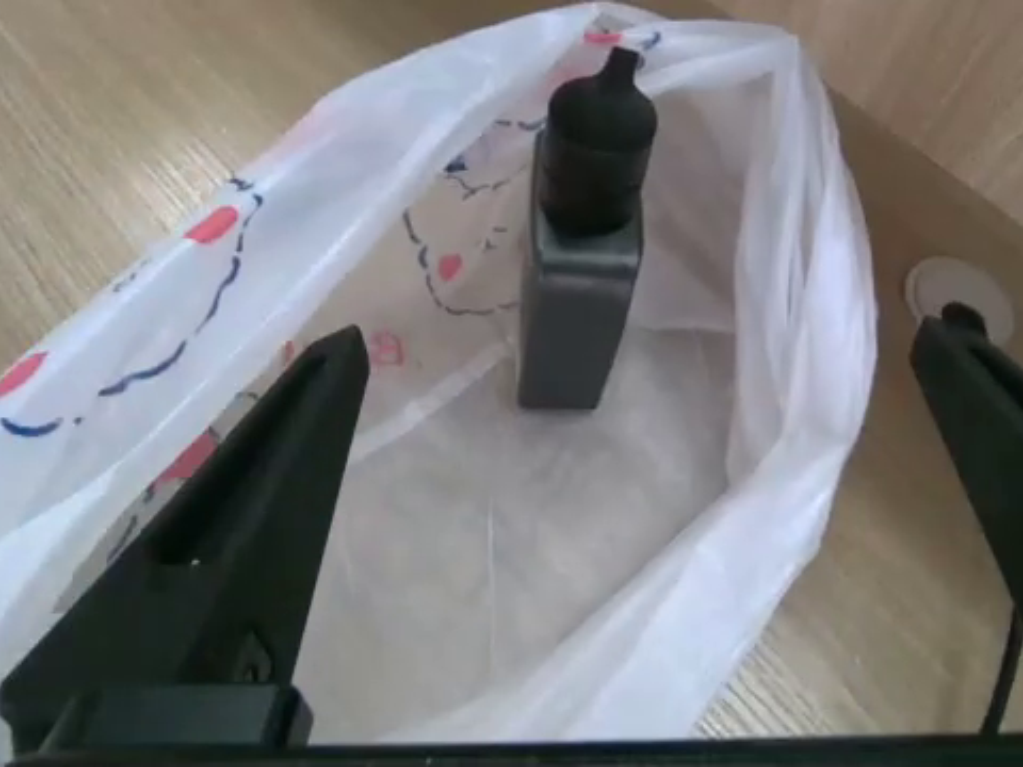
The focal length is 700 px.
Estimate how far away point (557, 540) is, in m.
0.262
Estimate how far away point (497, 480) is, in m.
0.269
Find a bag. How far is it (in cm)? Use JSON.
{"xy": [567, 555], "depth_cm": 26.0}
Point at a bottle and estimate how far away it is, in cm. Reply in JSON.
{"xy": [587, 237], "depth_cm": 20.9}
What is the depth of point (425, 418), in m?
0.276
